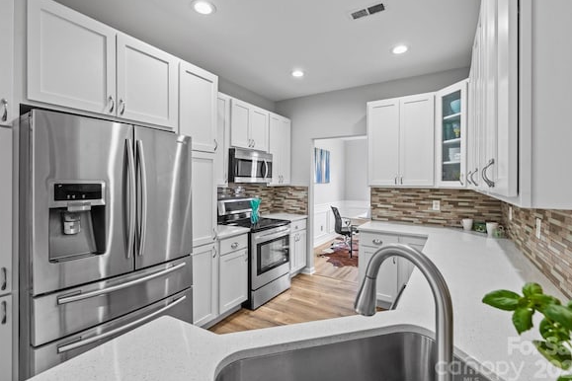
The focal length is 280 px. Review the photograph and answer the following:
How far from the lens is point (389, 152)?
3.20m

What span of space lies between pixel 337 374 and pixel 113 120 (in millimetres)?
1927

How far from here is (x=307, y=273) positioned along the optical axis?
13.7 ft

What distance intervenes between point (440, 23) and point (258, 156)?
225 centimetres

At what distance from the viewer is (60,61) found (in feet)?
5.19

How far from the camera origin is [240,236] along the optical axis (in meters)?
2.95

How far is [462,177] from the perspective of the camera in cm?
261

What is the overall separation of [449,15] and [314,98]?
2174 mm

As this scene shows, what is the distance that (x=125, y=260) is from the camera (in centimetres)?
177

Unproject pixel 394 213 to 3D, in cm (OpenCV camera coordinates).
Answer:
(139, 29, 349)

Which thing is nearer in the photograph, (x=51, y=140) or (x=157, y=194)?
(x=51, y=140)

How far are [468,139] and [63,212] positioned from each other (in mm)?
2964

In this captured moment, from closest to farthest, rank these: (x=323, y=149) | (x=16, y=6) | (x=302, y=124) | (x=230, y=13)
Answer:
(x=16, y=6), (x=230, y=13), (x=302, y=124), (x=323, y=149)

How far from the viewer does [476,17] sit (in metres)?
2.06

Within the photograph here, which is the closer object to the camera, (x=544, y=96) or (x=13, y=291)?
(x=544, y=96)

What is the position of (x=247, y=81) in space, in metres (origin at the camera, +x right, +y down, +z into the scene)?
(-0.50, -1.42, 3.57)

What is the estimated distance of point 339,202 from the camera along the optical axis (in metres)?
7.32

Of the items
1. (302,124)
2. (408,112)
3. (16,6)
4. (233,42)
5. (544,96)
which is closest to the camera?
(544,96)

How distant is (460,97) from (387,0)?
49.2 inches

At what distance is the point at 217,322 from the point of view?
2.81 metres

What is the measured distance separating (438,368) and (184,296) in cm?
198

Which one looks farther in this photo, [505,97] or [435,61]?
[435,61]

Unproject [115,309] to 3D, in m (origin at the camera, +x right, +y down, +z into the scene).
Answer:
(-1.04, 0.72, 1.73)
